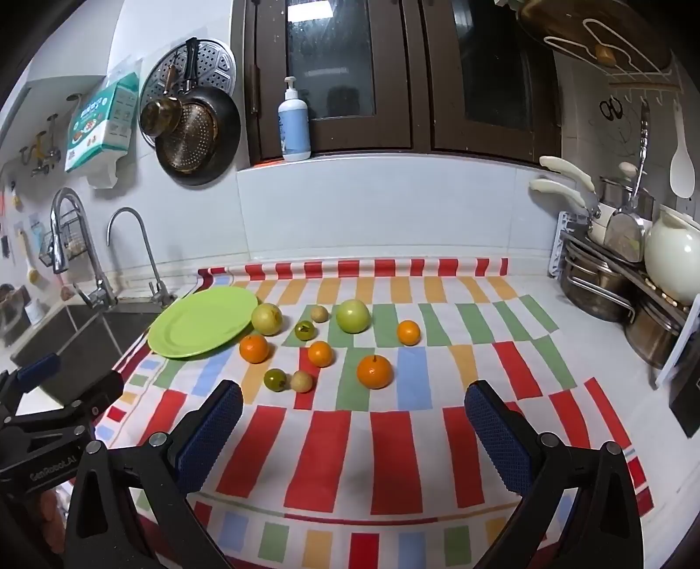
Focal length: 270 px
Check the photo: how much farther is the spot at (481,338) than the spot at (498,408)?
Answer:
Something like 11.5 inches.
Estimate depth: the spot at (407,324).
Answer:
Maybe 14.6 inches.
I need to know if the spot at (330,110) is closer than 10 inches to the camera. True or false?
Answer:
false
